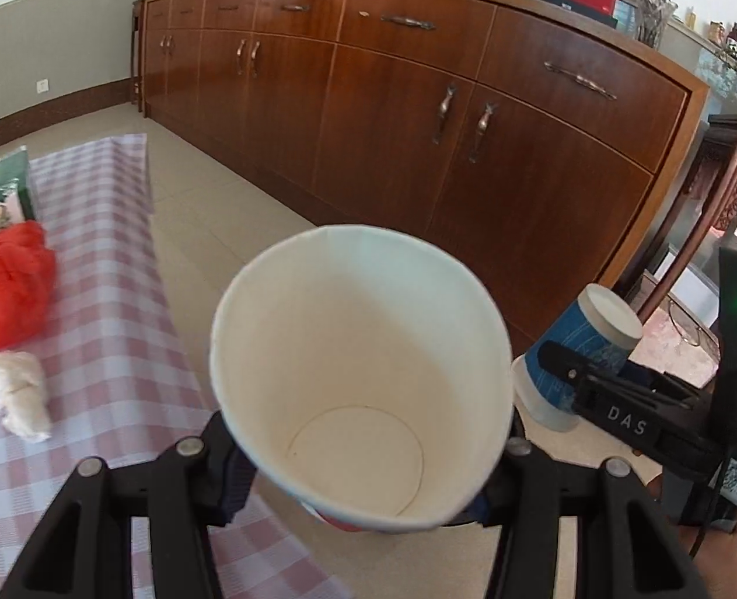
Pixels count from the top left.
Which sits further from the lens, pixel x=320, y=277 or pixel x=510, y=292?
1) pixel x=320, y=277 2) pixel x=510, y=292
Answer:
2)
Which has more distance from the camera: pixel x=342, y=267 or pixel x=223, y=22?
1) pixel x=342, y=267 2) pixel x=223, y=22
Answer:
2)
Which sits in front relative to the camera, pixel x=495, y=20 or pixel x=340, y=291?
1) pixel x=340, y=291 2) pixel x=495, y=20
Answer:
1)
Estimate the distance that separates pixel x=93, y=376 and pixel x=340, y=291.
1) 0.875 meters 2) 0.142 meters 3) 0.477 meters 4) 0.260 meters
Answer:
2)
